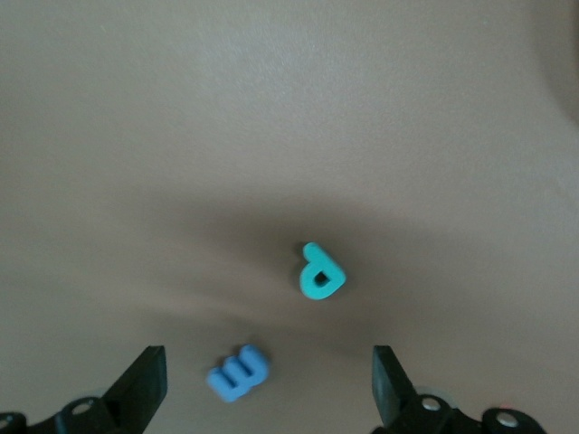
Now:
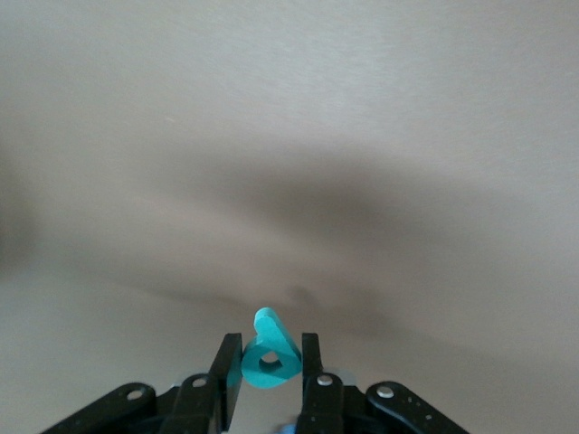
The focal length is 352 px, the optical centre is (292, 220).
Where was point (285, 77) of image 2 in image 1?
out of view
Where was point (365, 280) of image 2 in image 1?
[302, 193]
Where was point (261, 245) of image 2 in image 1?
[200, 160]
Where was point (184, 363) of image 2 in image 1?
[123, 294]
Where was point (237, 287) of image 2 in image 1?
[177, 206]
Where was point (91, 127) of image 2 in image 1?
[25, 38]
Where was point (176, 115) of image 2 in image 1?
[114, 28]
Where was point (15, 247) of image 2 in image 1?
out of view
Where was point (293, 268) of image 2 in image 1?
[232, 182]
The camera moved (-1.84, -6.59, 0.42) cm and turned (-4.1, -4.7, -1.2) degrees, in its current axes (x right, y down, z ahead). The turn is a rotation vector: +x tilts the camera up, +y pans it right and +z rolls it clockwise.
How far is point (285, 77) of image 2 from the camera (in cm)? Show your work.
Same point in image 1: out of view, so can't triangulate
Depth ≈ 17.8 cm
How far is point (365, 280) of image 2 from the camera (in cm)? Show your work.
Same point in image 1: (302, 193)
Lens distortion: small
Without the rotation = (302, 193) rotated by (4.1, 4.7, 1.2) degrees = (332, 168)
Disparity in y = 168 - 280 = -112 px
Pixels from centre = 168 - 220 = -52 px
Depth = (focal length * move down - pixels from centre * move ahead) / disparity = (352 * (-6.59) - (-52) * 0.42) / (-112) = (-2319.68 - (-21.84)) / (-112) = -2297.84 / (-112) = 20.5 cm
